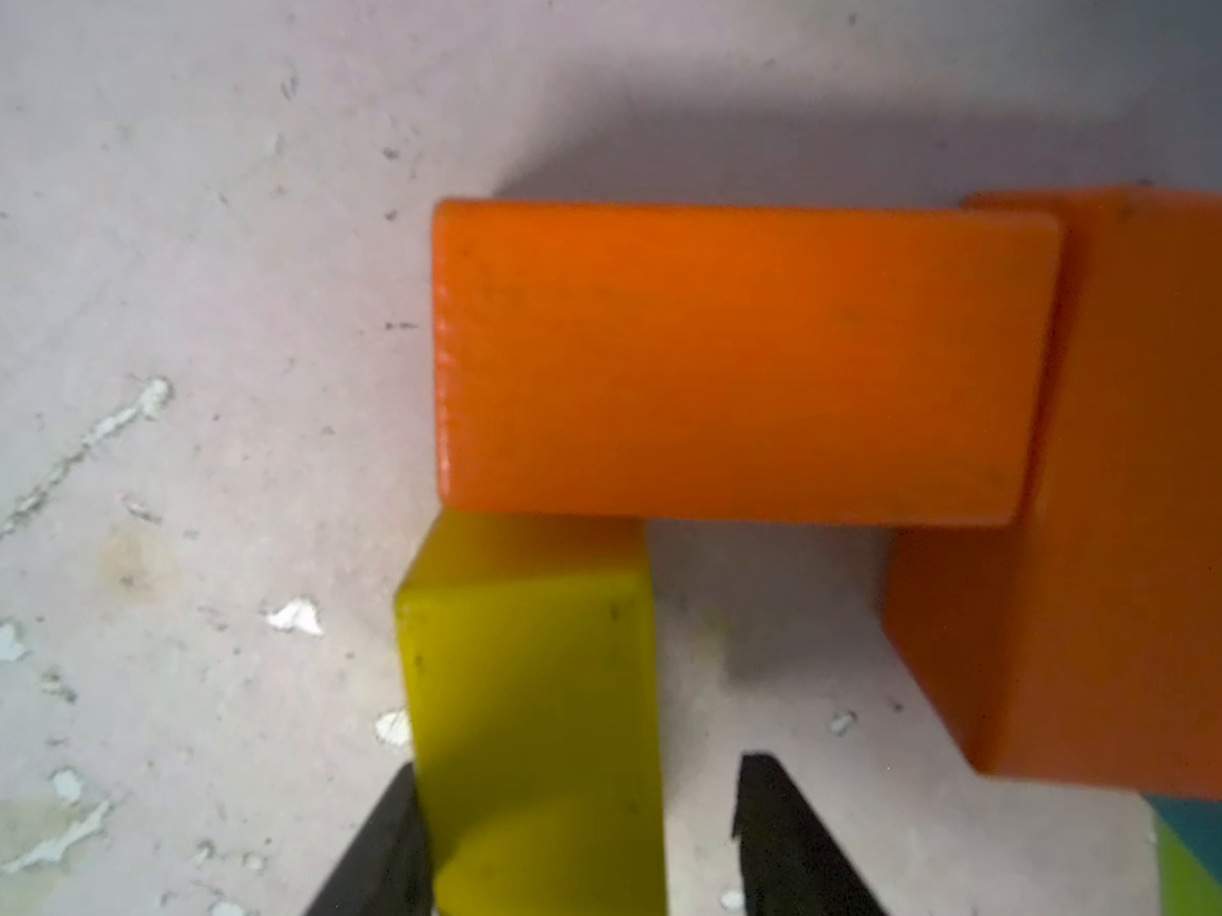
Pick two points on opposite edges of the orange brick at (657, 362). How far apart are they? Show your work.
True span ≈ 6.0 cm
Endpoints: (435, 359), (1043, 368)
Apparent span = √((1043 - 435)² + (368 - 359)²) = 608 px
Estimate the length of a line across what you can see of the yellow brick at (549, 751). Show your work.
True span ≈ 2.7 cm
Endpoints: (415, 757), (658, 747)
Apparent span = √((658 - 415)² + (757 - 747)²) = 243 px
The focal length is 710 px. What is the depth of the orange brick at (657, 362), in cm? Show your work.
Distance from the camera = focal length · true span / apparent span = 710 · 6.0 / 608 = 7.0 cm
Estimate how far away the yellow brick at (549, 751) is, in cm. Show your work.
Distance from the camera = focal length · true span / apparent span = 710 · 2.7 / 243 = 7.9 cm
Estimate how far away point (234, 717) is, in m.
0.113
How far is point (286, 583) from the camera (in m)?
0.108
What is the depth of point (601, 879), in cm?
8.2
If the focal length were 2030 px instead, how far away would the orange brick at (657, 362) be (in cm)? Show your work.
Distance from the camera = focal length · true span / apparent span = 2030 · 6.0 / 608 = 20.0 cm
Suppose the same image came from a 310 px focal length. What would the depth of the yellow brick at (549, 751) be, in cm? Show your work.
Distance from the camera = focal length · true span / apparent span = 310 · 2.7 / 243 = 3.4 cm
